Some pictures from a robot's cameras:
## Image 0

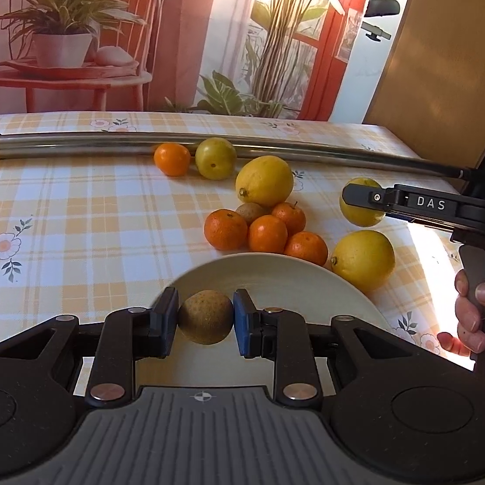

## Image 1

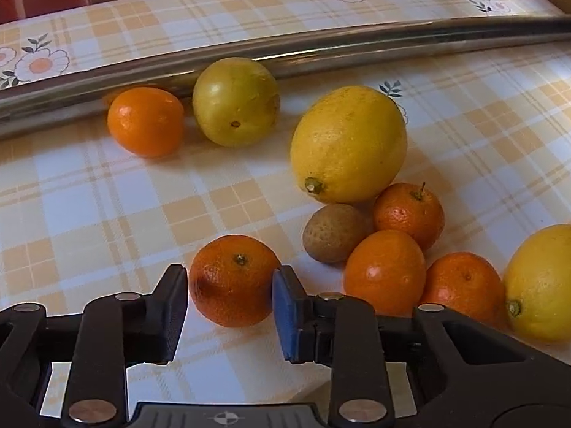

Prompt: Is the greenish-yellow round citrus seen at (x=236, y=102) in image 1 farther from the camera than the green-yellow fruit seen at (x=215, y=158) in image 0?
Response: No

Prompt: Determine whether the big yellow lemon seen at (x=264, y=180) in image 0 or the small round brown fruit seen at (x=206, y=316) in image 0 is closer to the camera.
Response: The small round brown fruit

